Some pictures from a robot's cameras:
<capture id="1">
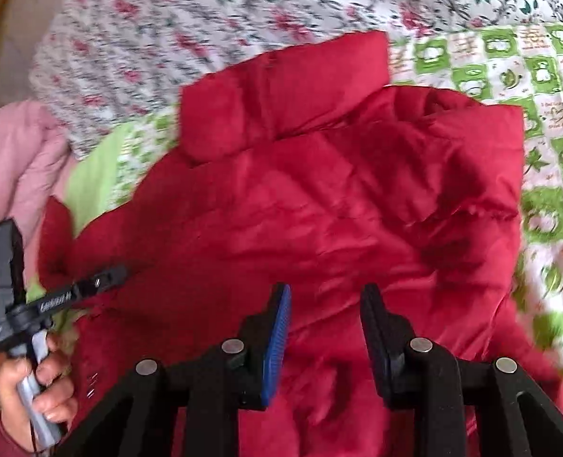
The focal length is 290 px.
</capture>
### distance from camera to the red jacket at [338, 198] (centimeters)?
19.4cm

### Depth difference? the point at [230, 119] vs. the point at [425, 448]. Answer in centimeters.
25.7cm

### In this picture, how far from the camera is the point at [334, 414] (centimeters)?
13.9cm

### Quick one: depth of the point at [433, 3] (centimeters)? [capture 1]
20.9cm

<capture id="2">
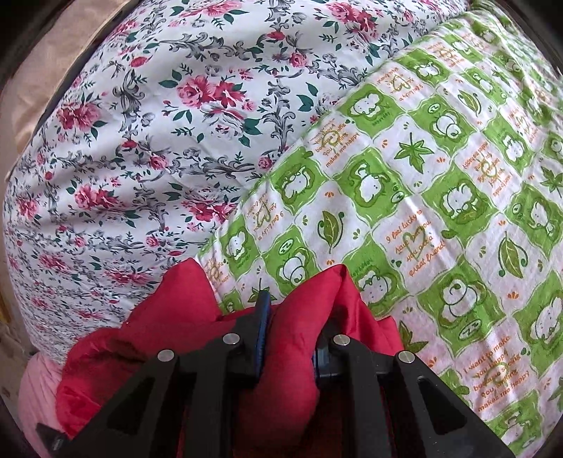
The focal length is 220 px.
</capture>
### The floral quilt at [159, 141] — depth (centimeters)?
14.2cm

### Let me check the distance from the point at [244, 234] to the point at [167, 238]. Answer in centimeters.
9.4cm

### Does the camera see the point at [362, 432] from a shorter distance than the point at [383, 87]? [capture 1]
yes

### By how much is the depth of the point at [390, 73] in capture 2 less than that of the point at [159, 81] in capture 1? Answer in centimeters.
27.4cm

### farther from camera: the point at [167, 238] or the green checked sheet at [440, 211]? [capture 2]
the point at [167, 238]

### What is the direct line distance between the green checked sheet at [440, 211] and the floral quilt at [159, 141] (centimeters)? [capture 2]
21.0cm

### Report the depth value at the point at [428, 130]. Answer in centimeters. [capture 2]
11.3cm

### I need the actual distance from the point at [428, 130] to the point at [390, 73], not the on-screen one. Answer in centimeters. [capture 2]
6.7cm

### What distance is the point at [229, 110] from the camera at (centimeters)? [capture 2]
14.6cm

